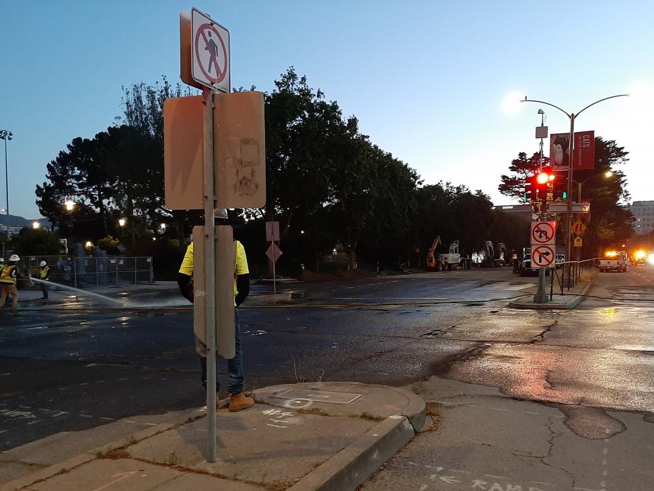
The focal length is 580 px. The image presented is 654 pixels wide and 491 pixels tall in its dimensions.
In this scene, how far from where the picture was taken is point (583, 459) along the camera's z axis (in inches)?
187

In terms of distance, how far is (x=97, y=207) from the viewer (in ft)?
241

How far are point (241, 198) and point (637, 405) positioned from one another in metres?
5.05

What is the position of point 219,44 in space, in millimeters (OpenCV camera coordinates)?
(-816, -1515, 4386)

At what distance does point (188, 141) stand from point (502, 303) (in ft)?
56.3

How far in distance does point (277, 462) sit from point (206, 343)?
101 cm

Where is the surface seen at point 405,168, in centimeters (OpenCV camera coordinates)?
(731, -717, 5416)

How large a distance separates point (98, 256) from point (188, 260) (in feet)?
94.3

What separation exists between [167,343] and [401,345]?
4.56 m

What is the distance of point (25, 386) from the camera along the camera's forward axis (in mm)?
7733

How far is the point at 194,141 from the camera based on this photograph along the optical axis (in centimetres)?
436

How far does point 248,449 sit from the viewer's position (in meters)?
4.52

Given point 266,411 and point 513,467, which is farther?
point 266,411

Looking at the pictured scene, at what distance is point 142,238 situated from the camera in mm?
53777

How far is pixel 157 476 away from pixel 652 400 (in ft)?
18.2

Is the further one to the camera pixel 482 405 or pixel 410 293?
pixel 410 293

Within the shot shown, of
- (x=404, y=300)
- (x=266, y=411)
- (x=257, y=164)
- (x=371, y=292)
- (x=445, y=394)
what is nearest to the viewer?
(x=257, y=164)

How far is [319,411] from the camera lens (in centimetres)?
557

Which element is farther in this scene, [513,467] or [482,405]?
[482,405]

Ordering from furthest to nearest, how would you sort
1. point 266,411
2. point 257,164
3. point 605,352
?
point 605,352 → point 266,411 → point 257,164

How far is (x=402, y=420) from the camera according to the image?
5.17 m

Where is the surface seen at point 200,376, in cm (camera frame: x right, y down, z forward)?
(-179, 184, 821)

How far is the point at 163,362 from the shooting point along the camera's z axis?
937cm
